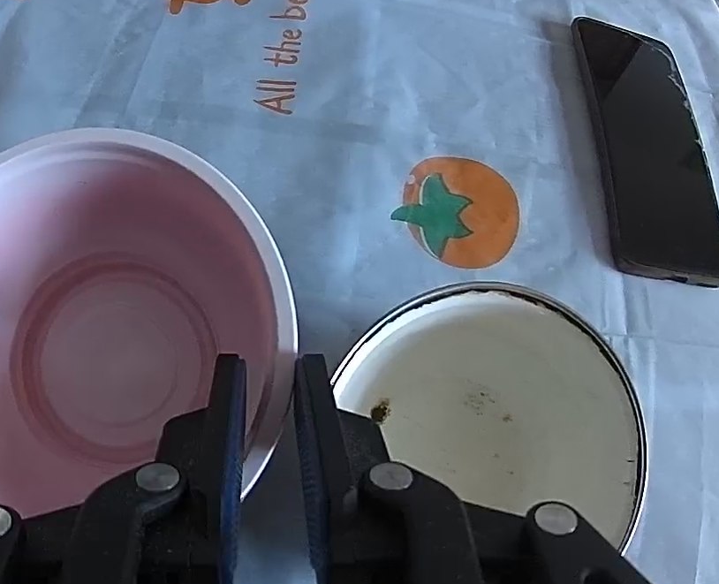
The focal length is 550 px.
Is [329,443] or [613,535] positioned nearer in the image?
[329,443]

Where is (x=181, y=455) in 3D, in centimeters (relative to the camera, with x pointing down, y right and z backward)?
(2.9, -3.0, -8.8)

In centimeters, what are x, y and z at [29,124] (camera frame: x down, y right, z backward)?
(-7.8, -15.5, -21.3)

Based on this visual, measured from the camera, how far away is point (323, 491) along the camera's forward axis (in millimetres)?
82

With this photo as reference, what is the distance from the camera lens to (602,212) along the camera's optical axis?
0.239 metres

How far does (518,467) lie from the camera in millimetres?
192

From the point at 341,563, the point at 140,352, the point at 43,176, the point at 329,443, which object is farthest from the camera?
the point at 140,352

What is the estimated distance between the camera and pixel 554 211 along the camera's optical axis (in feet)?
0.770

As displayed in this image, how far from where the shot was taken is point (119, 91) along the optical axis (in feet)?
0.744

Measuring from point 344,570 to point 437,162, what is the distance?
193 mm

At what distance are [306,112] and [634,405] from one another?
18.0 centimetres

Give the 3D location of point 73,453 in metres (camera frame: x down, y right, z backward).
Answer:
(0.054, -0.088, -0.150)

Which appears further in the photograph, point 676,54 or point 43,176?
point 676,54

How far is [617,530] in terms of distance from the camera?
0.143 metres

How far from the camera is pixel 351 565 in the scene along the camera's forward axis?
71 millimetres

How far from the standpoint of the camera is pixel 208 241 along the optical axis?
0.145 metres

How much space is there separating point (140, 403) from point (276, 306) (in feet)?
0.218

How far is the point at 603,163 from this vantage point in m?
0.245

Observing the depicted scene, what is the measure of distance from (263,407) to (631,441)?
0.380 feet

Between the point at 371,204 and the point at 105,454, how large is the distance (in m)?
0.140

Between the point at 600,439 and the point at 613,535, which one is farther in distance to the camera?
the point at 600,439

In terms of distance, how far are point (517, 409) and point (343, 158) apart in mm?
126

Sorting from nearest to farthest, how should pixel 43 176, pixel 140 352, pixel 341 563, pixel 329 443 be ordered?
pixel 341 563
pixel 329 443
pixel 43 176
pixel 140 352
